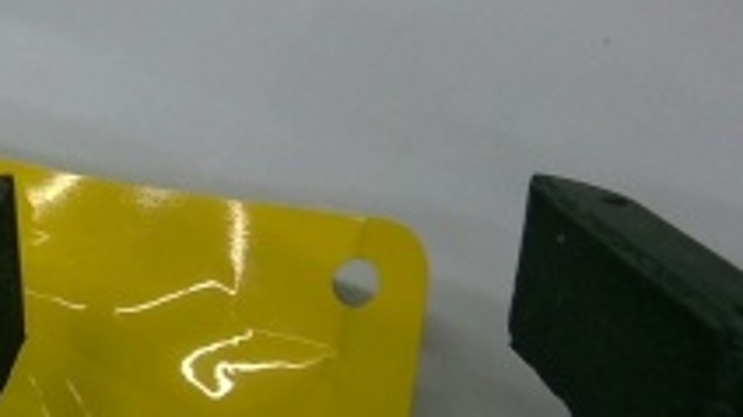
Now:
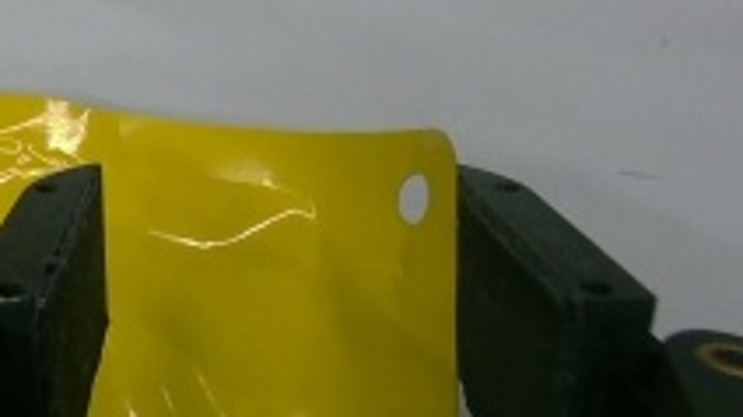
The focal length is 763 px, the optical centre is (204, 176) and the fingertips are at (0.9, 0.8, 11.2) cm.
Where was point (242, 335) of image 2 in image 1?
[153, 403]
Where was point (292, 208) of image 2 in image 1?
[211, 280]
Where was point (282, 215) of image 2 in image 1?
[197, 287]
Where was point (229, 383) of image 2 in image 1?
out of view
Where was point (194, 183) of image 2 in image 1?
[102, 238]
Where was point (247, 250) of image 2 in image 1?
[155, 319]
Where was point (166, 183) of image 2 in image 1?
[72, 238]
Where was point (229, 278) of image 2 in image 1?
[140, 340]
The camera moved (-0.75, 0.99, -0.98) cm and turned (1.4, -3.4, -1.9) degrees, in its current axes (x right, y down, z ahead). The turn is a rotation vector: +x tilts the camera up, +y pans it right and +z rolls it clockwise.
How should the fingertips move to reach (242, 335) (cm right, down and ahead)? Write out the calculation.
Same point in image 1: (153, 403)
Lens distortion: small
Without the rotation = (153, 403) rotated by (-1.4, 3.4, 1.9) degrees = (190, 422)
Parallax in y = 422 − 335 = 87 px
Pixels from centre = 422 − 176 = 246 px
Depth = (focal length × move down − pixels from centre × move ahead) ÷ parallax = (763 × 0.99 − 246 × (-0.98)) ÷ 87 = (755.37 − (-241.08)) ÷ 87 = 996.45 ÷ 87 = 11.5 cm
Right of the camera = (x − centre x) × depth ÷ focal length = (242 − 204) × 11.5 ÷ 763 = 0.6 cm
Down from the camera = (y − centre y) × depth ÷ focal length = (335 − 176) × 11.5 ÷ 763 = 2.4 cm
Offset = (right, down, depth) − fingertips = (0.6, 2.4, 11.5) − (0.9, 0.8, 11.2) = (-0.3, 1.6, 0.3) cm
Between the fingers? maybe
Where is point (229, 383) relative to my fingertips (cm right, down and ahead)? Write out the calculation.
Same point in image 1: out of view, so can't triangulate
Estimated depth ≈ 10.0 cm
Right of the camera = (x − centre x) × depth ÷ focal length = (229 − 204) × 10.0 ÷ 763 = 0.3 cm
Down from the camera = (y − centre y) × depth ÷ focal length = (383 − 176) × 10.0 ÷ 763 = 2.7 cm
Offset = (right, down, depth) − fingertips = (0.3, 2.7, 10.0) − (0.9, 0.8, 11.2) = (-0.6, 1.9, -1.2) cm
Between the fingers? maybe
